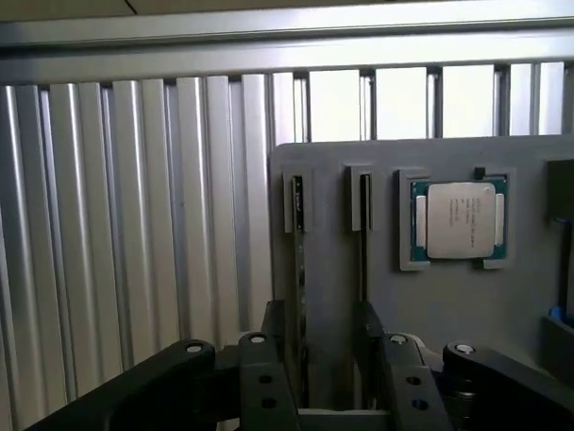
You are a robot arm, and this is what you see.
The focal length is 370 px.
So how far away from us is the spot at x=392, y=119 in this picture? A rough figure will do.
roughly 9 in
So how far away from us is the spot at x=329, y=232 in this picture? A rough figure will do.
roughly 9 in
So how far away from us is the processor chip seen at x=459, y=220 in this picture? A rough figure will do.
roughly 8 in
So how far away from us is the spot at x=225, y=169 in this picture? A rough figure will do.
roughly 9 in
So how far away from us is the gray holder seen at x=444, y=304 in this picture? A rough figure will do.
roughly 9 in
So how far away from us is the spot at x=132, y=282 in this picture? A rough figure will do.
roughly 9 in
